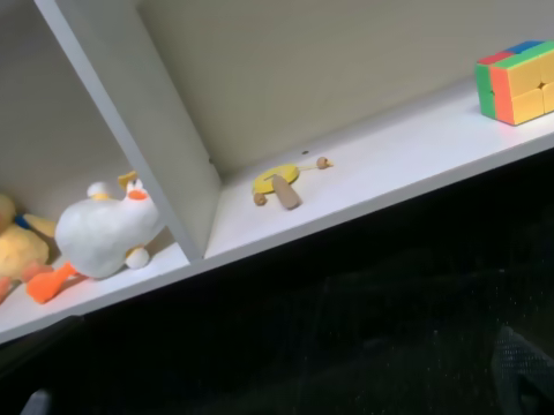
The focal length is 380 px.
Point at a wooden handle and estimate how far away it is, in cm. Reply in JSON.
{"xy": [290, 200], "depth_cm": 34.8}
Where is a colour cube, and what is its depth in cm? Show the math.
Pixel: (525, 88)
Edge pixels: (514, 46), (541, 116)
Apparent span = √((541 − 514)² + (116 − 46)²) = 75 px
True span ≈ 6.5 cm
Depth = focal length × true span ÷ apparent span = 380 × 6.5 ÷ 75 = 32.9 cm
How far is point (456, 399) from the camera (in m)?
0.234
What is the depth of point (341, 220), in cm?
31.0
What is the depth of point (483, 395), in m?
0.229
